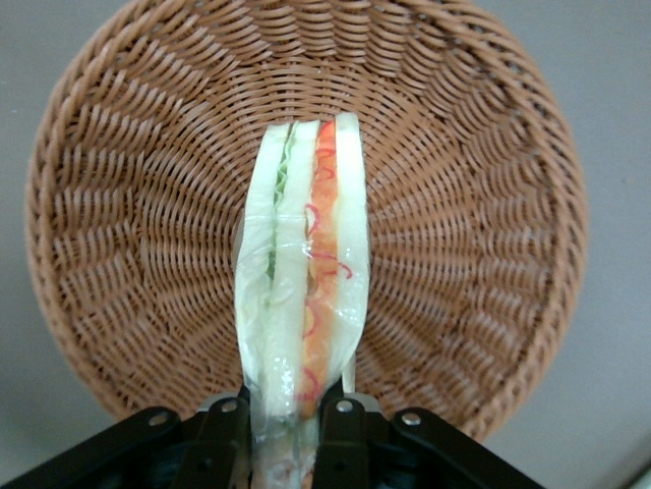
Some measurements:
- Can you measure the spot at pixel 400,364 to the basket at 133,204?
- 20.0 centimetres
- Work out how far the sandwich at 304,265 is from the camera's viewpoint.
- Roughly 14.5 centimetres from the viewpoint.
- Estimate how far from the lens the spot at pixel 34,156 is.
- I'd say 20.1 centimetres.
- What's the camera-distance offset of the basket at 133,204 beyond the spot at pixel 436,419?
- Approximately 13.7 centimetres.
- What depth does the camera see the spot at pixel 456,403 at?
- The camera is 23.1 centimetres from the spot at pixel 456,403.
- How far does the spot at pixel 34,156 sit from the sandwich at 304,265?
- Around 16.2 centimetres, point to point.
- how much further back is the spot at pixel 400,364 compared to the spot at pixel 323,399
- Depth difference is 13.3 centimetres.
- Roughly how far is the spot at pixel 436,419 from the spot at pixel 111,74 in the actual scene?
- It's about 21.2 centimetres.
